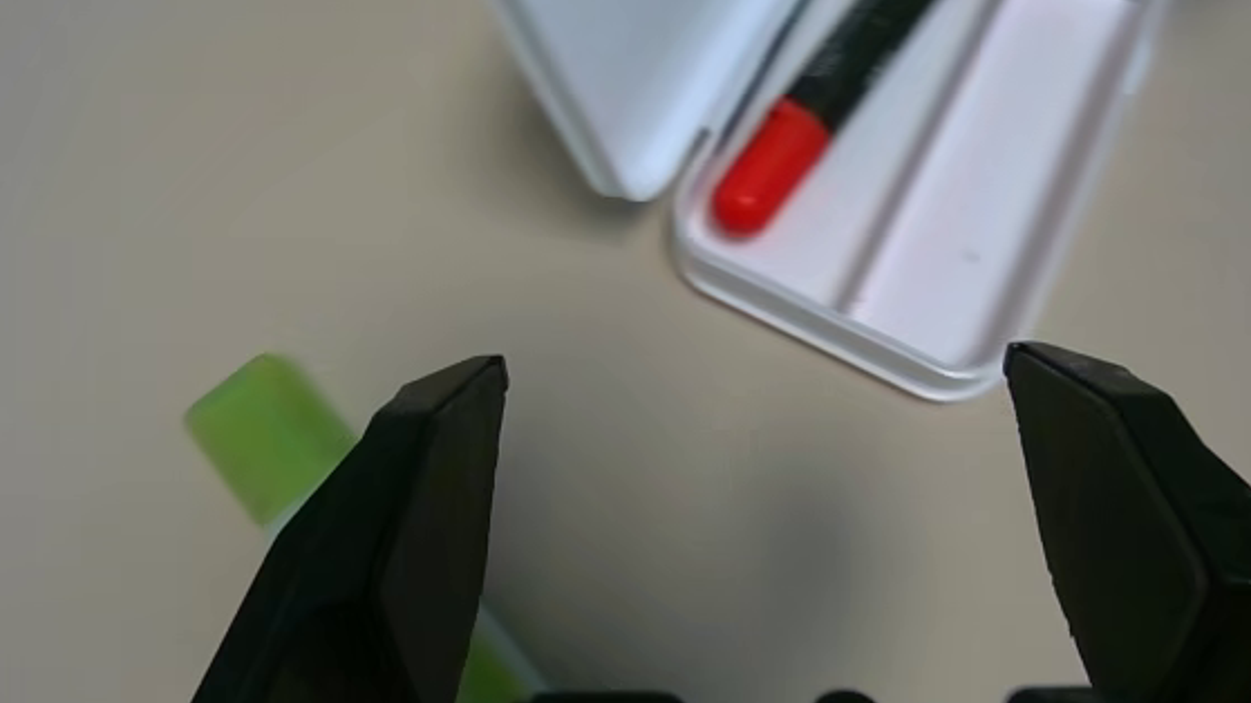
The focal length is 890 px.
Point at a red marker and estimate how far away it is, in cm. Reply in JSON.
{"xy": [806, 119], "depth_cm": 21.3}
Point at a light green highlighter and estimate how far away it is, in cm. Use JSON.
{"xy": [269, 433], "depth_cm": 19.2}
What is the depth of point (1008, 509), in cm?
19.3
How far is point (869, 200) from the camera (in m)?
0.214
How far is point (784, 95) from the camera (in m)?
0.218
